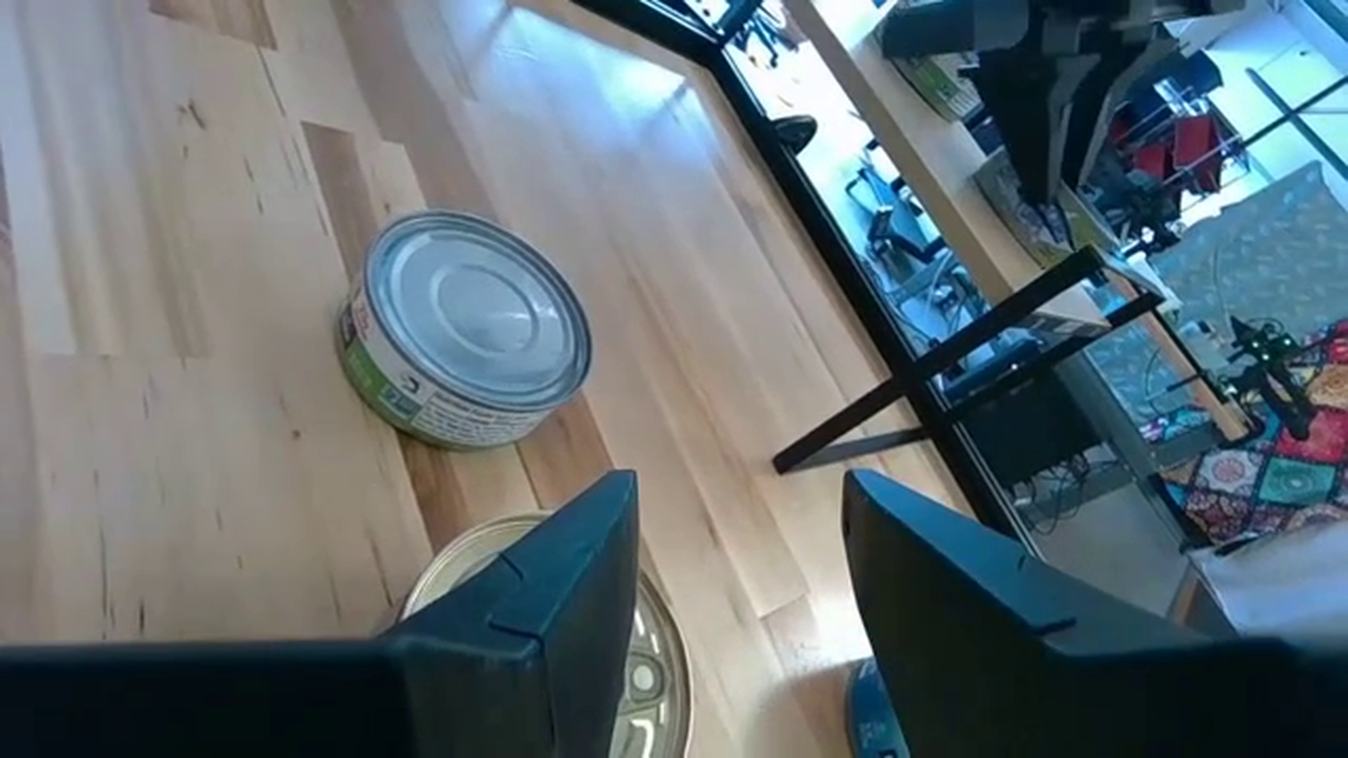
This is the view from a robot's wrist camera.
If the arm reached for the image centre instead of the silver-topped can at (468,327), which way would it be off from the silver-topped can at (468,327), left or right?

right

Would cropping away the right half of this picture keep the silver-topped can at (468,327) in view?

yes

